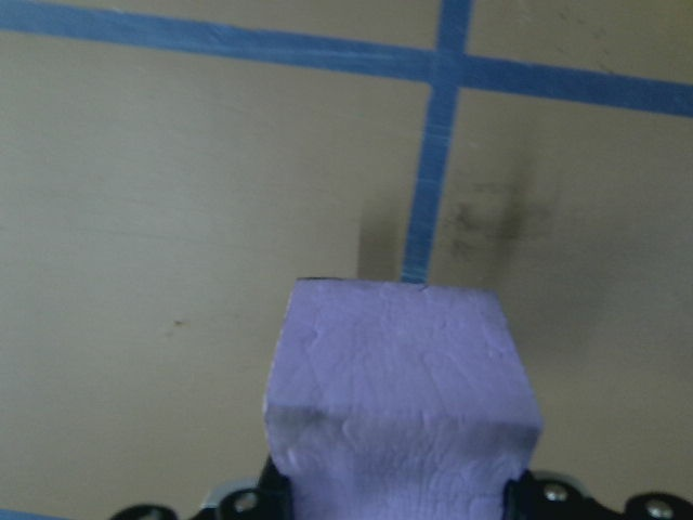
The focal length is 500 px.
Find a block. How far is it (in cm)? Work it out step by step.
Location: (401, 401)
Opposite edges: (264, 399), (535, 399)
Size in pixels = 535 - 264 = 271 px
Real size ~ 6.7 cm
Depth = focal length * real size / size in pixels = 500 * 6.7 / 271 = 12.4 cm
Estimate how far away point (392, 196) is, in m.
0.180
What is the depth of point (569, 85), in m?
0.162
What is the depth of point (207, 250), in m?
0.193
